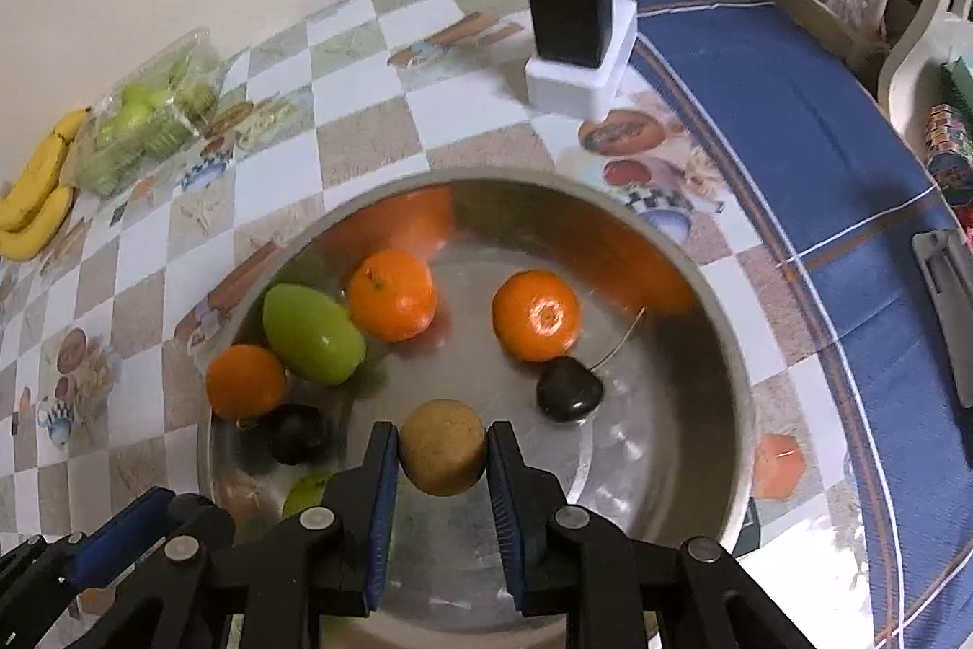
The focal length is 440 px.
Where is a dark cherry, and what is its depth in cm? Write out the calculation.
Position in the image: (569, 391)
Opposite edges: (546, 415), (586, 367)
Apparent size = √((586 − 546)² + (415 − 367)²) = 62 px
Real size ≈ 2.4 cm
Depth = focal length × real size ÷ apparent size = 440 × 2.4 ÷ 62 = 17.0 cm
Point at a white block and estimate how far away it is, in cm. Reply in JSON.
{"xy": [573, 91], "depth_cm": 21.6}
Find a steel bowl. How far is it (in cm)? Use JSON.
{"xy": [661, 458], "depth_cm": 16.1}
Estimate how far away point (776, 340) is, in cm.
16.2
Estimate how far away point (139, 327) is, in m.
0.267
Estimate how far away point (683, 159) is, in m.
0.206
